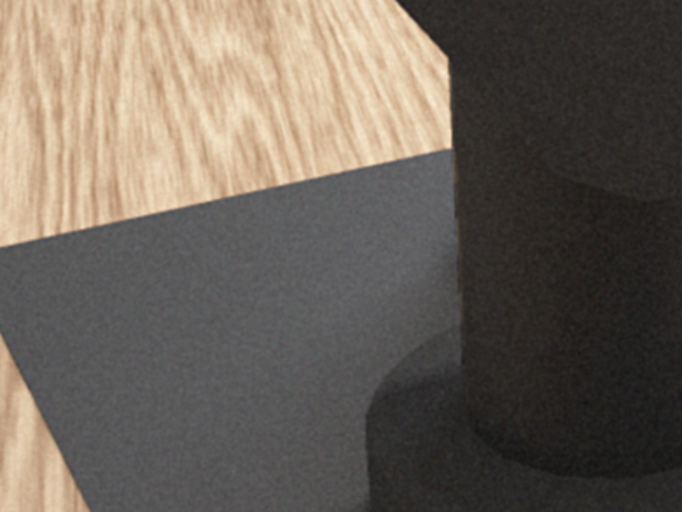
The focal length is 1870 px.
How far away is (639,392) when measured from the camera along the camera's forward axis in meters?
0.496

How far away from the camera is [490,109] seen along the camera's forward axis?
18.73 inches

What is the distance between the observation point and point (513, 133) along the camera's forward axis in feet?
1.555

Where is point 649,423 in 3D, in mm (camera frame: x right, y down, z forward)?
(83, 45, 501)

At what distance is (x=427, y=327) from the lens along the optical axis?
2.187 ft

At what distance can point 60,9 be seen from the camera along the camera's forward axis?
102.0 centimetres

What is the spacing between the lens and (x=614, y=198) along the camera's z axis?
47.1 centimetres

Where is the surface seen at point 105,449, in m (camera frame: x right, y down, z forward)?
(-0.076, 0.063, 0.608)

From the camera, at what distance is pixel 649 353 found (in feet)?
1.614

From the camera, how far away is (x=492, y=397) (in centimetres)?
51.8

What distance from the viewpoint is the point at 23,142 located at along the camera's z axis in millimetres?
853
